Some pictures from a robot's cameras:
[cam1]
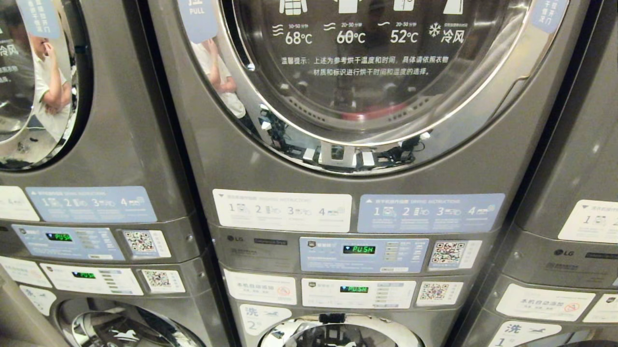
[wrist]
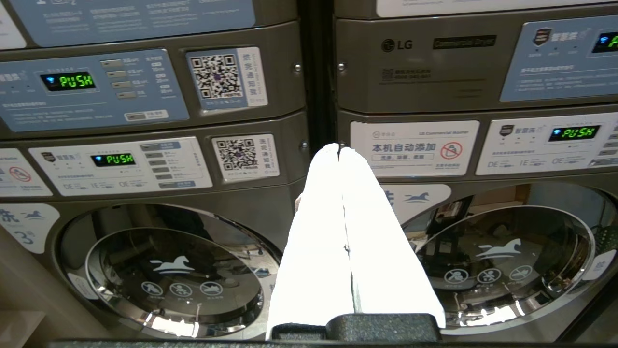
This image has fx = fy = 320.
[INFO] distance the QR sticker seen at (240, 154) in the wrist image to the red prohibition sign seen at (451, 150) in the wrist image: 0.353 meters
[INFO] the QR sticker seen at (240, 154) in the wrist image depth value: 0.545 meters
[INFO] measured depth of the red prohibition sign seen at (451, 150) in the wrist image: 0.521 meters
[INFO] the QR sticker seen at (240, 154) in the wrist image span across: 0.104 meters
